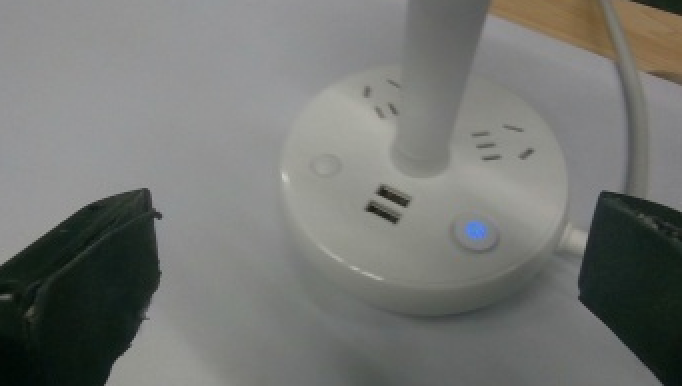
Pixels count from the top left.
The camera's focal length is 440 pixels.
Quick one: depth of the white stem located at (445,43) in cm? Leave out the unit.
12.3
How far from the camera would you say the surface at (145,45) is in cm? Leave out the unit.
27.2
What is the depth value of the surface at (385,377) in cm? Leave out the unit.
16.1
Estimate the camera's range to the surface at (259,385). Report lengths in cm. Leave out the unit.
15.9
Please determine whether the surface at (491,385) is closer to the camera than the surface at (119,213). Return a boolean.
false
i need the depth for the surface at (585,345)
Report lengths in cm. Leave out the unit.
16.5
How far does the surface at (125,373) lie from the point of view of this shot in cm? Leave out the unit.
16.2
